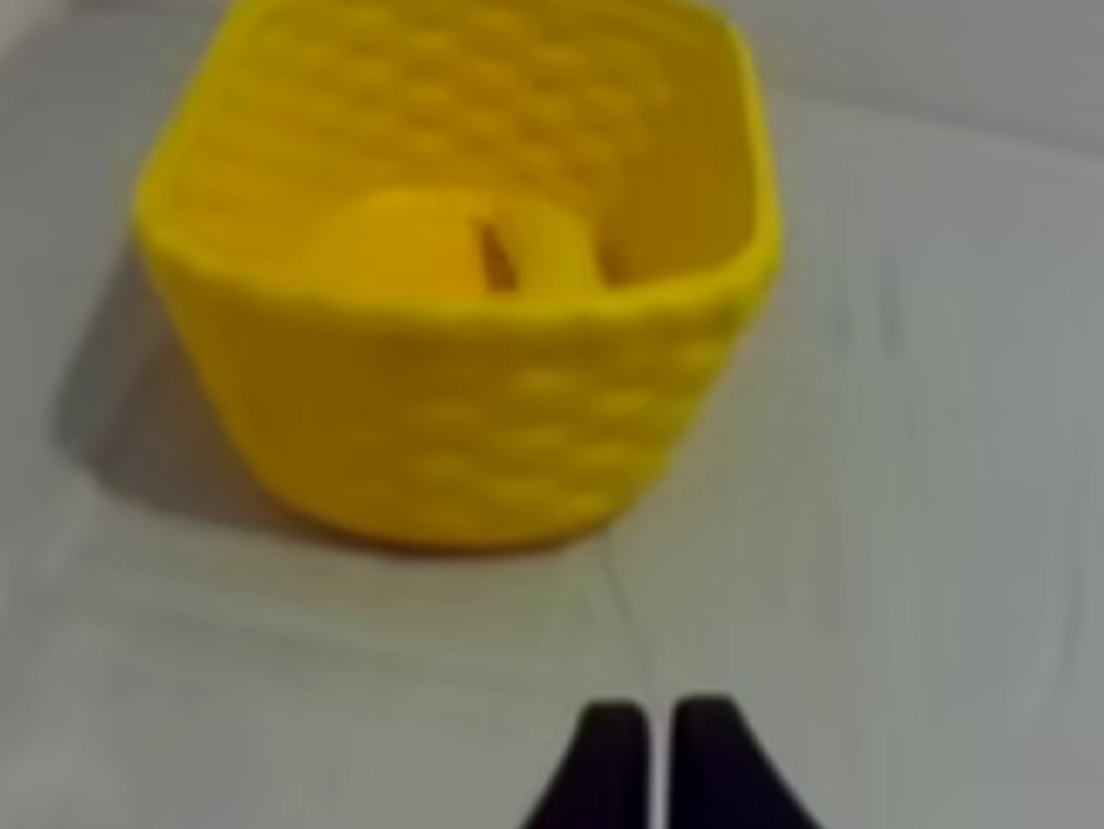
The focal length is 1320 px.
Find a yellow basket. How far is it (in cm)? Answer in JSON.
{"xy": [456, 389], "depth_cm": 36.5}
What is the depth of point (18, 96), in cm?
64.0
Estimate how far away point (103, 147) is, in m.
0.600
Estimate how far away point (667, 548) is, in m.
0.458
